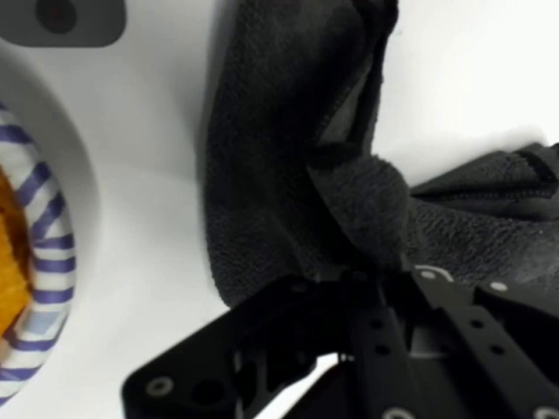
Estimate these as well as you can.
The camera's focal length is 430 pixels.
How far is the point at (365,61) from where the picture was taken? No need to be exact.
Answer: 17 cm.
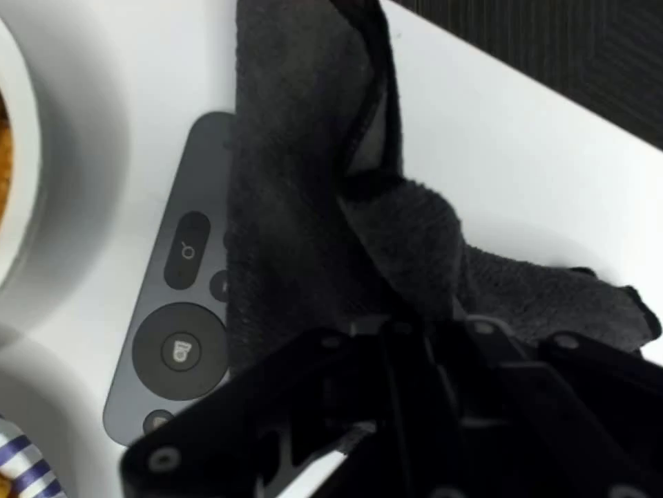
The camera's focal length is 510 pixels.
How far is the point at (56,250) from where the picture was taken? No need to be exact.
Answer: 20 cm.
